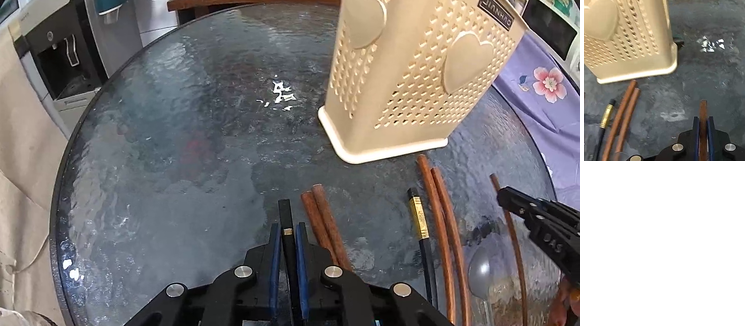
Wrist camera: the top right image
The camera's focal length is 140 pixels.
Operator: Tell me if the brown chopstick at pixel (703, 108) is nearer to the camera than 10 in. (Y/N)
Robot: Y.
Operator: how much behind the surface at (641, 133) is the surface at (728, 7)
Use inches.
Robot: 4.7 in.
Operator: Tell me which of the surface at (735, 58) and the surface at (593, 82) sits nearer to the lens.
Robot: The surface at (735, 58).
Operator: Please report the distance between the lens and the surface at (719, 3). Use inches.
Robot: 11.3 in.
Operator: What's the as-the-crow-flies distance from the brown chopstick at pixel (703, 108) to the surface at (641, 133) in inches?
Robot: 2.9 in.
